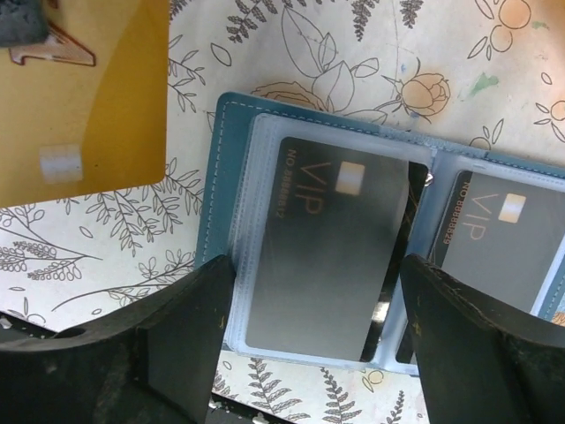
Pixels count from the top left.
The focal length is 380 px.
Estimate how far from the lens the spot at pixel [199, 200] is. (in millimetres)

151

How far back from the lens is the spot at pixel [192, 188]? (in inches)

5.9

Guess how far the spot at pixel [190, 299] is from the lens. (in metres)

0.102

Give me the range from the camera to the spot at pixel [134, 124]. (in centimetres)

10.1

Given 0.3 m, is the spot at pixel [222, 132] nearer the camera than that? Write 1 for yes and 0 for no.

1

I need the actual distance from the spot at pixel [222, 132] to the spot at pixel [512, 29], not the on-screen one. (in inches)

4.6

